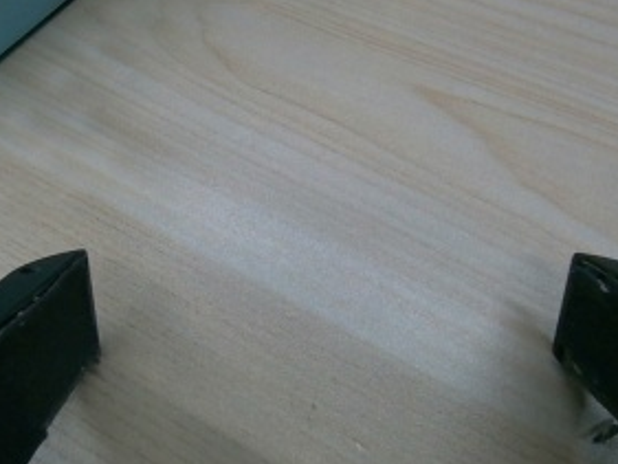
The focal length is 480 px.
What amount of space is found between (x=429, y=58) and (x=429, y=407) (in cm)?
9.5

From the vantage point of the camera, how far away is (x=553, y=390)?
3.81 inches

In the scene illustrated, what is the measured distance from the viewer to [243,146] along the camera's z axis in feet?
0.399

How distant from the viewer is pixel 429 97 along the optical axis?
13.2 cm

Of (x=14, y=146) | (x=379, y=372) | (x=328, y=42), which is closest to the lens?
(x=379, y=372)

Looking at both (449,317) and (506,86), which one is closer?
(449,317)

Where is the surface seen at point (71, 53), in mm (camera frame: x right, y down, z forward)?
(-69, -52, 135)

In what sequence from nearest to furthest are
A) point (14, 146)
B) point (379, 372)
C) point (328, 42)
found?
point (379, 372) → point (14, 146) → point (328, 42)

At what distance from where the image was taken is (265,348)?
3.86 inches

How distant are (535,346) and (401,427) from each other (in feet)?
0.110

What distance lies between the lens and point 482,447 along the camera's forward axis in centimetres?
9.1

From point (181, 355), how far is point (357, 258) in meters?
0.043

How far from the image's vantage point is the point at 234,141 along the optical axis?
122mm

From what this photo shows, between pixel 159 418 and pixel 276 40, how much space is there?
10.6cm

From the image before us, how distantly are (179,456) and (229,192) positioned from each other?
59 mm

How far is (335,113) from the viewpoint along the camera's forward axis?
12.8 cm

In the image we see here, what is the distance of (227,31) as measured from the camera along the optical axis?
0.141m

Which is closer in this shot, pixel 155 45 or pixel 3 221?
pixel 3 221

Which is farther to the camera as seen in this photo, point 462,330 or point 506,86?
point 506,86

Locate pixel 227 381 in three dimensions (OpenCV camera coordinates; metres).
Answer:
(-0.016, 0.030, 0.095)

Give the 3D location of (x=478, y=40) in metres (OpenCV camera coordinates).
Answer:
(0.049, -0.056, 0.143)

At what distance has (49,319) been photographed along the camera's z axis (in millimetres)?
68

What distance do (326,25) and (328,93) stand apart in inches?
1.06
